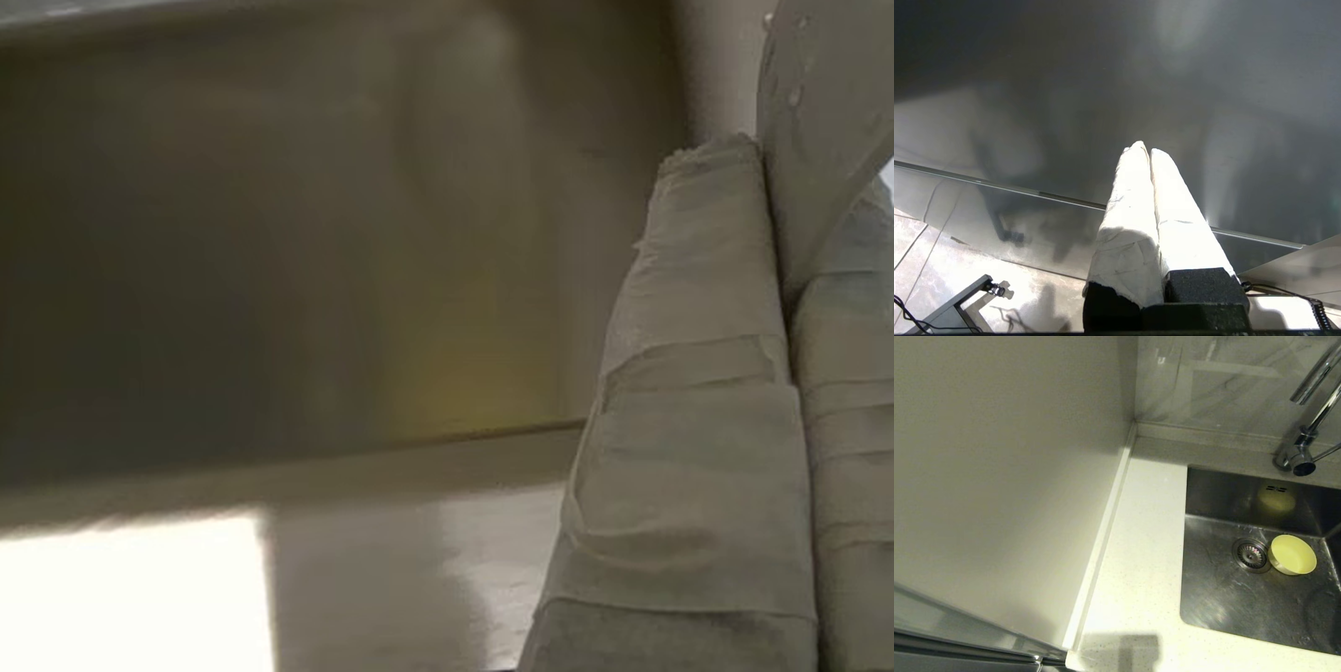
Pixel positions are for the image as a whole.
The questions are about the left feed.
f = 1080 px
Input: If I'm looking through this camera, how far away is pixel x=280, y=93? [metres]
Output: 0.448 metres from the camera.
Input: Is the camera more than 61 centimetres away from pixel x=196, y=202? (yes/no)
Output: No
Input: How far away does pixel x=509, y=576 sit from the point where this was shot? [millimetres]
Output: Close to 312 millimetres.
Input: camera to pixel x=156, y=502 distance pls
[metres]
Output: Its depth is about 0.303 metres.
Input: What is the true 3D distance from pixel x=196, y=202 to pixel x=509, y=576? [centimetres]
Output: ~22.5 centimetres
